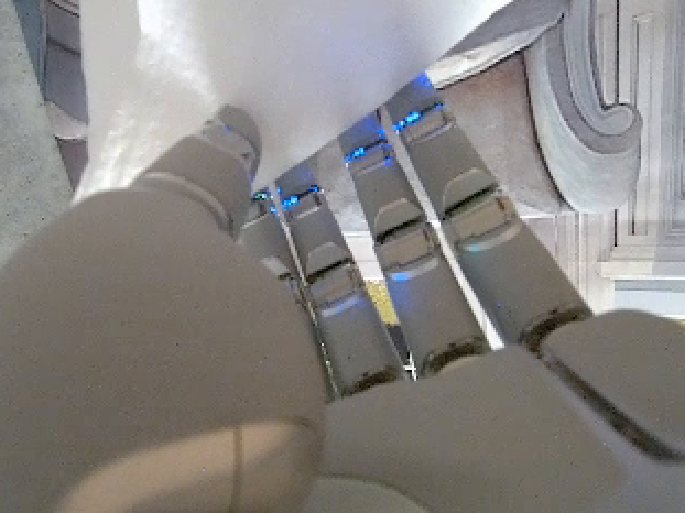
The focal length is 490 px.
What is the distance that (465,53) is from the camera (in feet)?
1.735

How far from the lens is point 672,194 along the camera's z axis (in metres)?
0.513

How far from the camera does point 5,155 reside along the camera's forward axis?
0.813 meters

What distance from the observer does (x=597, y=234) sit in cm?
54.9

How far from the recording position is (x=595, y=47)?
1.623 feet

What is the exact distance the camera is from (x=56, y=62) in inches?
31.32

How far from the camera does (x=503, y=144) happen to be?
1.806 ft

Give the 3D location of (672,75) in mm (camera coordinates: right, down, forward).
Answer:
(304, -154, 482)

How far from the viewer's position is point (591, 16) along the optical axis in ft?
1.596

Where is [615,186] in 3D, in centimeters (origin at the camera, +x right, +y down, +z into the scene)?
(27.6, -6.6, 52.6)

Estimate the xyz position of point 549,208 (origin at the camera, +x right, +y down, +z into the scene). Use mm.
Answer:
(223, -49, 557)

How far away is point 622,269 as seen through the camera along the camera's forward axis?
21.69 inches
